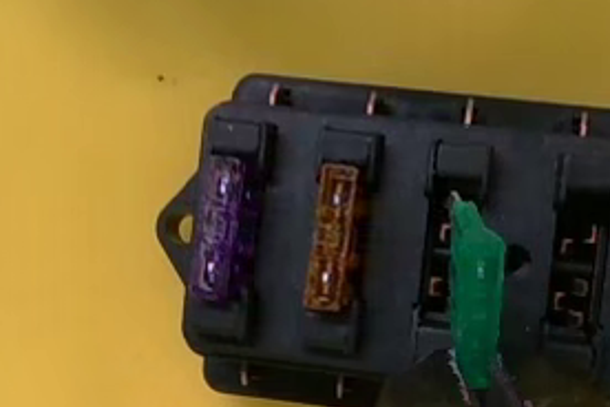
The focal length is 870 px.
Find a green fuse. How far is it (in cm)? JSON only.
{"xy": [478, 253], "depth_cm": 10.1}
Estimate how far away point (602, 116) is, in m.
0.124
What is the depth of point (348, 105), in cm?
12.5
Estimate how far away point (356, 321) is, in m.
0.116
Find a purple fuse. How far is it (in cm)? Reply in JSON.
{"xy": [224, 257], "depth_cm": 11.5}
